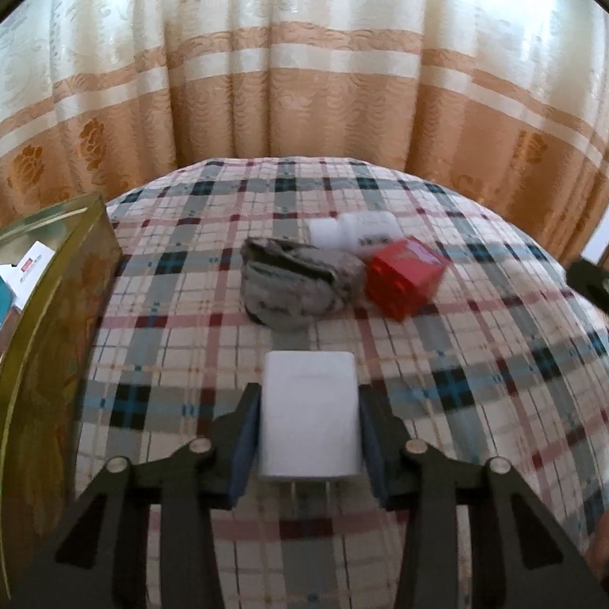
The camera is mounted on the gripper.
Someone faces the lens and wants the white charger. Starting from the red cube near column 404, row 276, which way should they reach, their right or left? right
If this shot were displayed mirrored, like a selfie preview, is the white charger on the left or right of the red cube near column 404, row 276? right
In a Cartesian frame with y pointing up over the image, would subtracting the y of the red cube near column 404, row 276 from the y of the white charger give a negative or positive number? negative
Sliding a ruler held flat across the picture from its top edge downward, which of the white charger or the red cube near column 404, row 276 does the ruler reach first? the red cube
